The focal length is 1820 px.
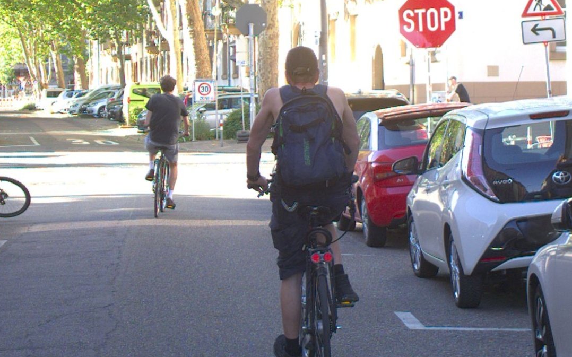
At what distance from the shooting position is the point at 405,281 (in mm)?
15468

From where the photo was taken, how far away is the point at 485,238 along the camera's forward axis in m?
13.0

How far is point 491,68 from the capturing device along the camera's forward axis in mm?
49412

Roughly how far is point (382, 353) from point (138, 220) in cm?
1172

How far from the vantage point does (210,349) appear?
11.0 metres

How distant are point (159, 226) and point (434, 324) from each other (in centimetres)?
917

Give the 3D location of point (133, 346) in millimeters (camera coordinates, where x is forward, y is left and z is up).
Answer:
(10992, 920, -1007)

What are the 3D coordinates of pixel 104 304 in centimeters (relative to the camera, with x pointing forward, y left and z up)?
(1319, 131, -91)

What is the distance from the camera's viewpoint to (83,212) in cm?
2426

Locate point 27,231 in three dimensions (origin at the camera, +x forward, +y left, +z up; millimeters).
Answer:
(21470, 3057, -618)

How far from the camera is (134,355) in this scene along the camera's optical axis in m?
10.7

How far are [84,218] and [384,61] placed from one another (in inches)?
1474

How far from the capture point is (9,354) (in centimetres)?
1072

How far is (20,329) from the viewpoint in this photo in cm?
1185

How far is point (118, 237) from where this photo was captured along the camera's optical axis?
64.0 ft
